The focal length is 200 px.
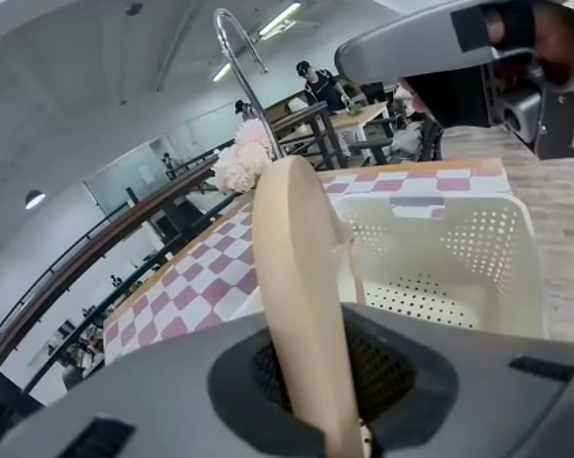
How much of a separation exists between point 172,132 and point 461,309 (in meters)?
6.61

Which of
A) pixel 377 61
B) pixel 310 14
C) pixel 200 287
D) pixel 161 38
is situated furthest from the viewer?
pixel 310 14

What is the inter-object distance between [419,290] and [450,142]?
2.81 metres

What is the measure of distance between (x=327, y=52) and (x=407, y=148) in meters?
4.51

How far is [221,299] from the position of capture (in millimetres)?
470

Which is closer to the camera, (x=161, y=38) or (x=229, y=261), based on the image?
(x=229, y=261)

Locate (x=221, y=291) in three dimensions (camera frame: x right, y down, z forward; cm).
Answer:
(-16.1, 15.3, 49.5)

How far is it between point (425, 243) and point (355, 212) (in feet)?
0.37

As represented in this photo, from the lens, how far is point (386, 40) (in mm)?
62

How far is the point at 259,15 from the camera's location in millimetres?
2973

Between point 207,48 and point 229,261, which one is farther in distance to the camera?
point 207,48

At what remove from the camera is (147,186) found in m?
5.87

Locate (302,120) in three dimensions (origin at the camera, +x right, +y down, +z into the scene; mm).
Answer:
(94, -752, 1297)

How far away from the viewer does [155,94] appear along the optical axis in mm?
4348

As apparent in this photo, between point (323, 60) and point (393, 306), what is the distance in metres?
5.53

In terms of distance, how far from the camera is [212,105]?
5.29 metres

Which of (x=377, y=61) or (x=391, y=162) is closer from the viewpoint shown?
(x=377, y=61)

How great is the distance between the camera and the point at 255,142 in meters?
0.27

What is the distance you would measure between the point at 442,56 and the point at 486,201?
0.644 feet

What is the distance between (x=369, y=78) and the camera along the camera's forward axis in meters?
0.08

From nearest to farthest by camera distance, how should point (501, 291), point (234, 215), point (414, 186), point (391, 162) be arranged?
point (501, 291) < point (414, 186) < point (234, 215) < point (391, 162)

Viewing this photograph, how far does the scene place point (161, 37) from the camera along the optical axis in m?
2.54

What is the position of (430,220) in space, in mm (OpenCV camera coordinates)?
(187, -7, 230)
